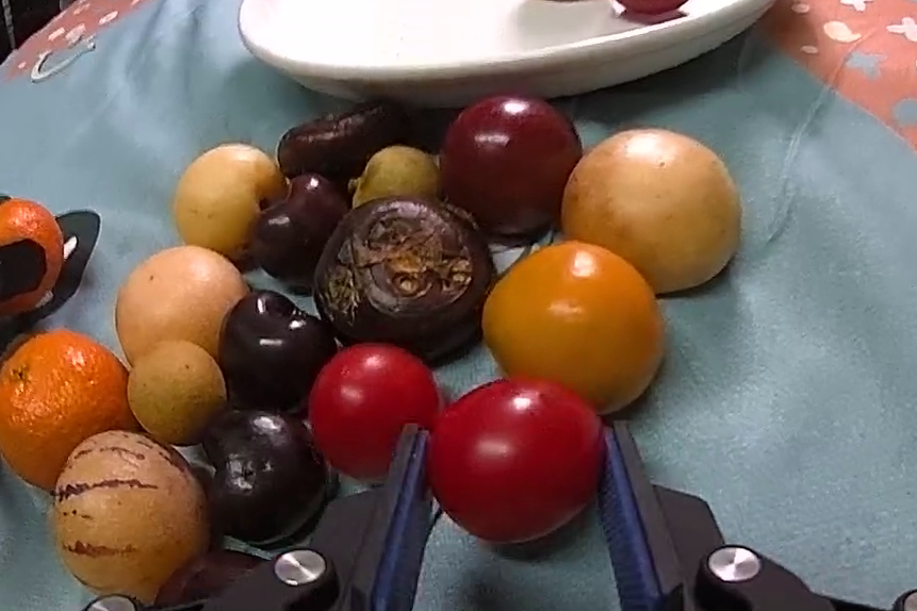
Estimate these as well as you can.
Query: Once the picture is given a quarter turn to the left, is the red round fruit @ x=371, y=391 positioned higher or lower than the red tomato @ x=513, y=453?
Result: lower
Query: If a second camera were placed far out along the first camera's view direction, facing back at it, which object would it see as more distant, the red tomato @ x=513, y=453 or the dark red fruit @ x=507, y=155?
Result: the red tomato
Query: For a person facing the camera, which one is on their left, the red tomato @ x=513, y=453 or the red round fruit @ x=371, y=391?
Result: the red tomato
